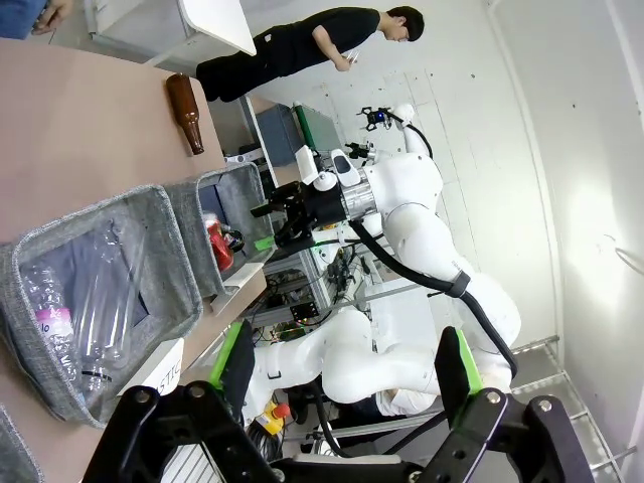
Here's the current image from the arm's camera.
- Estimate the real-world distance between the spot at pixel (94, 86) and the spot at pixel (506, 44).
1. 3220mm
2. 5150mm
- 1. 3220mm
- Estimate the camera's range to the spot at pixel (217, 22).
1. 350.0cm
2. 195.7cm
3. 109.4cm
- 3. 109.4cm
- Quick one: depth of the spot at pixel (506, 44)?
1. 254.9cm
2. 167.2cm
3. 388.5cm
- 1. 254.9cm
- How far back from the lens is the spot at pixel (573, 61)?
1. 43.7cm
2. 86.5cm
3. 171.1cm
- 3. 171.1cm
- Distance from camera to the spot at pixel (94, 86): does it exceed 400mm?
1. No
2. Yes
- 2. Yes
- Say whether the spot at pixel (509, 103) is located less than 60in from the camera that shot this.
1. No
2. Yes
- 1. No
